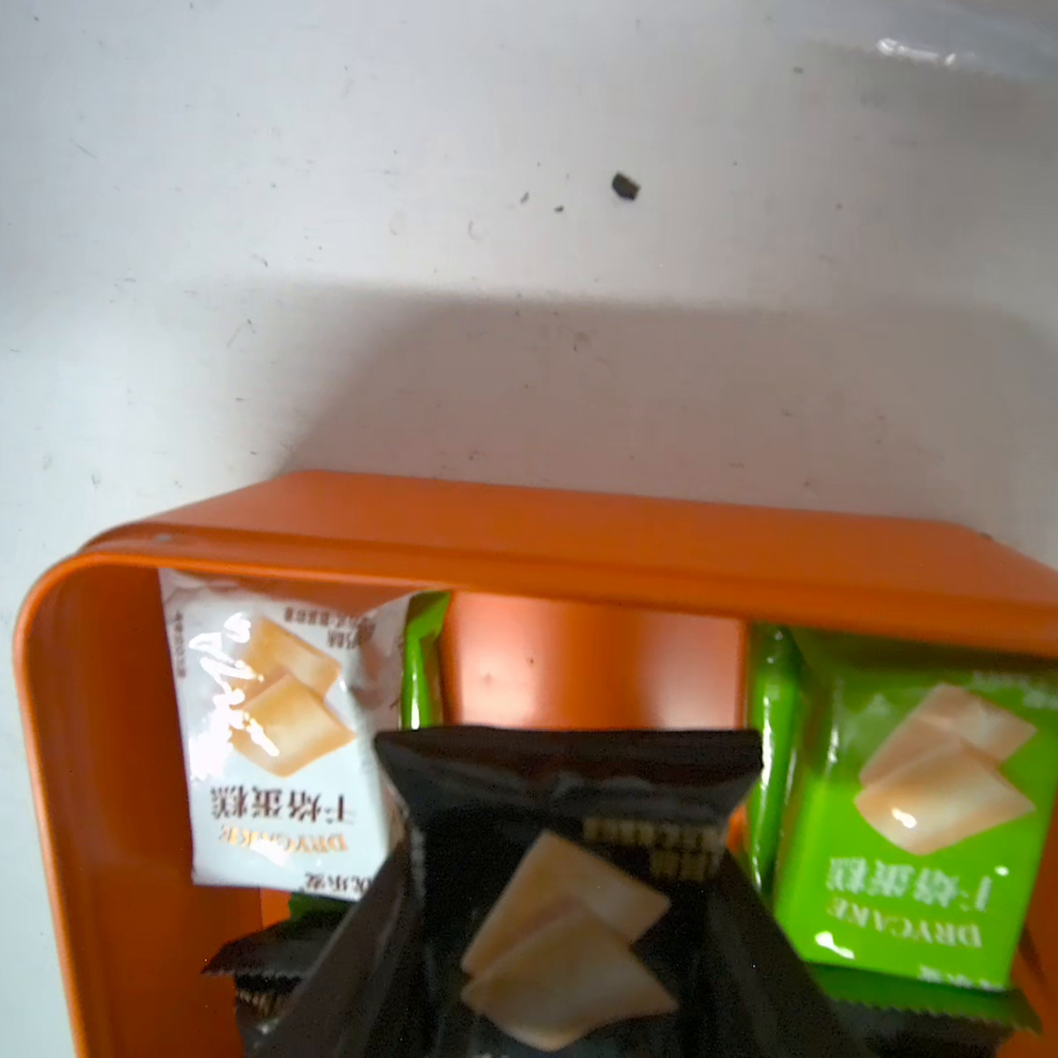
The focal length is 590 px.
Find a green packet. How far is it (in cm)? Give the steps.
Pixel: (935, 729)
Edges: (790, 797), (1047, 829)
Size in the image = √((1047 - 790)² + (829 - 797)²) = 259 px
Physical size ≈ 4.5 cm
Distance = focal length × physical size / size in the image = 590 × 4.5 / 259 = 10.3 cm
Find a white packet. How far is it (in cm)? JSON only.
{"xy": [288, 655], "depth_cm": 11.6}
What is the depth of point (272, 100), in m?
0.12
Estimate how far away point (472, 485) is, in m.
0.14
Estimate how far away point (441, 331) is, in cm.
13.1
